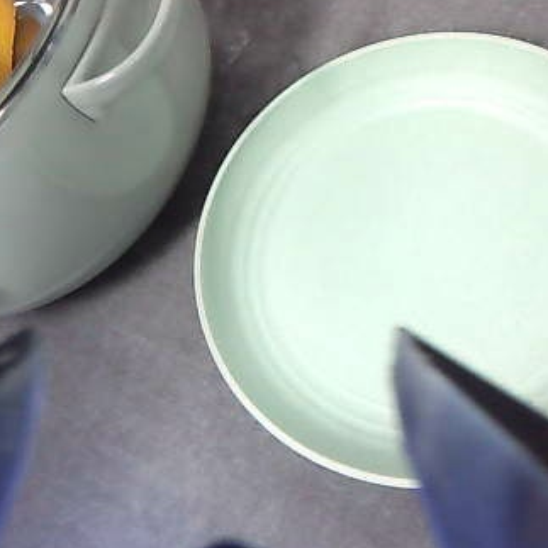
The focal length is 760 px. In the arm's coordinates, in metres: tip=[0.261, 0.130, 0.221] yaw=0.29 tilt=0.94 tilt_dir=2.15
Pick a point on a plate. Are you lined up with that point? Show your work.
Plate: at (441, 243)
Going straight down, the gripper lands at: (406, 513)
Error right in the image ≈ 0.031 m
Error up in the image ≈ 0.108 m
Image right, in the arm's axes = (cos(yaw), sin(yaw)) = (cos(0.29), sin(0.29)) = (0.958, 0.286)
Image up, in the arm's axes = (-sin(yaw), cos(yaw)) = (-0.286, 0.958)
Move = error right × image right + error up × image up = 0.031 × (0.958, 0.286) + 0.108 × (-0.286, 0.958) = (-0.001, 0.112) m
Goal = tip + move = (0.261, 0.130) + (-0.001, 0.112) = (0.260, 0.242) m
Length of the move = √((-0.001)² + 0.112²) = 0.112 m
Lined up (within 0.02 m)? 0.112 ≥ 0.02, so no
